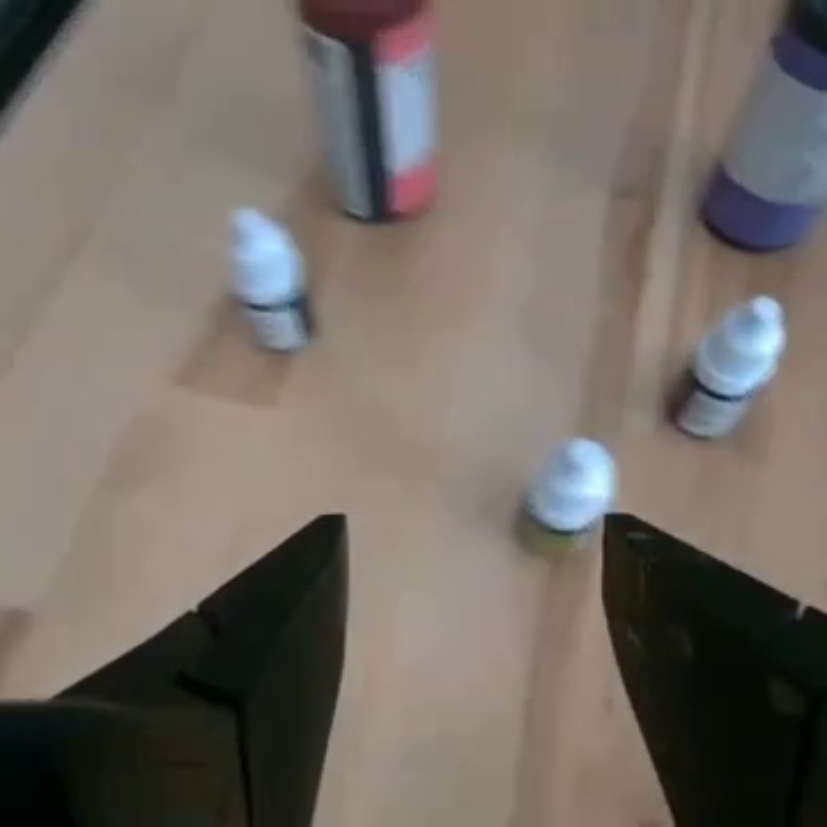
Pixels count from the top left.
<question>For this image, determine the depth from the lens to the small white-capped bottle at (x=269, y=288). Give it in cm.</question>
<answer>Approximately 19.1 cm.</answer>
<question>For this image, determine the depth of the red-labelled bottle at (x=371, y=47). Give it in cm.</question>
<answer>Approximately 17.8 cm.</answer>
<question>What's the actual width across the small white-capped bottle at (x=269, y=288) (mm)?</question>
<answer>Something like 18 mm.</answer>
